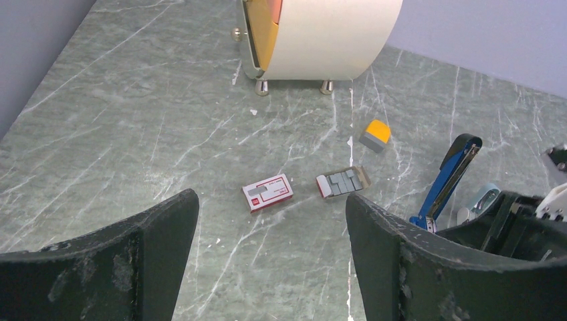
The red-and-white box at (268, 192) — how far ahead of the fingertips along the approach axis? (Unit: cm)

Around 15.2 cm forward.

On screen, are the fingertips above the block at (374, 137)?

No.

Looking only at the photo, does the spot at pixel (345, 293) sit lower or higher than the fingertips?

The spot at pixel (345, 293) is lower in the photo.

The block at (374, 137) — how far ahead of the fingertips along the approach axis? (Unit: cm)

Around 27.4 cm forward.

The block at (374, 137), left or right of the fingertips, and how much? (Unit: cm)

16.5 cm right or so.

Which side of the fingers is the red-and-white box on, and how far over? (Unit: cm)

It comes to 1.6 cm left.

